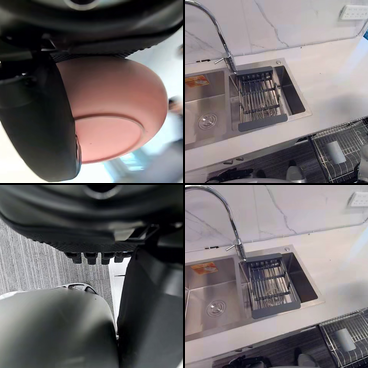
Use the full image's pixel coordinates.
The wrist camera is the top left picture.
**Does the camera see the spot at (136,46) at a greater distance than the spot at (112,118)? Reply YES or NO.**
NO

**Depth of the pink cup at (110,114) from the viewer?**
The depth is 86 mm.

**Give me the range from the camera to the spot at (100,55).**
I'd estimate 82 mm.

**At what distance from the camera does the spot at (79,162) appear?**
The spot at (79,162) sits about 96 mm away.

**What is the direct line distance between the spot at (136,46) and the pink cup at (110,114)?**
Just about 47 mm.

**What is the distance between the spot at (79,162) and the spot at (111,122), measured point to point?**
My estimate is 43 mm.

